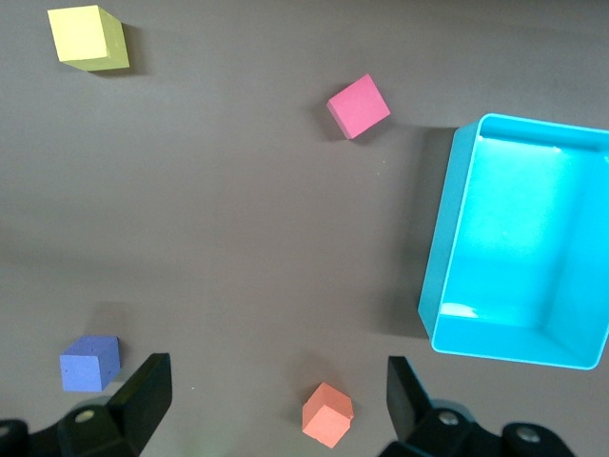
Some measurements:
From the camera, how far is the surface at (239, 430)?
Roughly 65.0 cm from the viewpoint.
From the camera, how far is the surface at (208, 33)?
Roughly 51.3 cm from the viewpoint.
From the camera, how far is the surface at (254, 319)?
Roughly 60.4 cm from the viewpoint.
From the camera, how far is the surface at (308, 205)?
Roughly 56.4 cm from the viewpoint.
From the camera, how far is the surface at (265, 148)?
Roughly 54.6 cm from the viewpoint.
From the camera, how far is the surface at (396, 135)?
Roughly 54.3 cm from the viewpoint.
